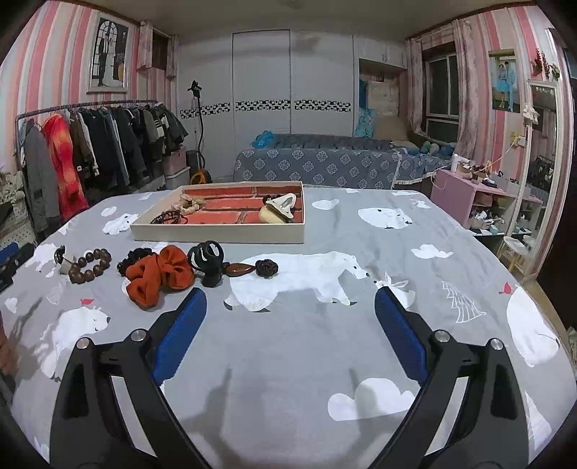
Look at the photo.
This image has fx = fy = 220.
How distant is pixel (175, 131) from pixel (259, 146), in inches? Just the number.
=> 42.4
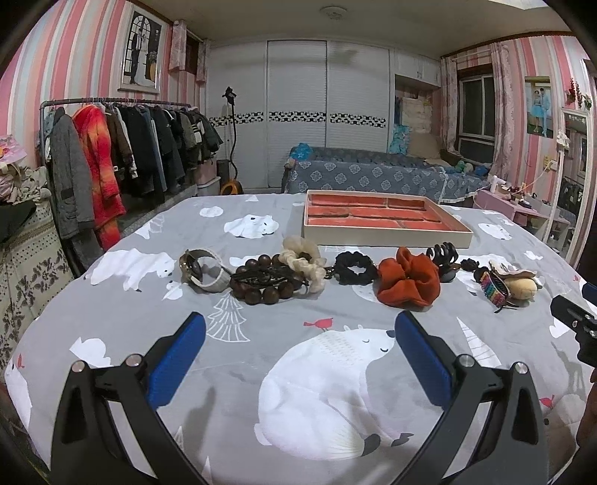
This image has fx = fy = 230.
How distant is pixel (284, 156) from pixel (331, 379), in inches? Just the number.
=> 142.4
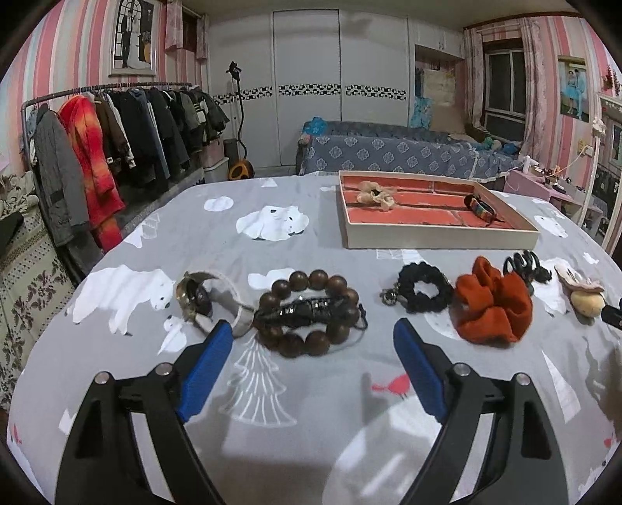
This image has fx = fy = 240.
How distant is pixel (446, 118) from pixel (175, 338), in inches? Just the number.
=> 160.8
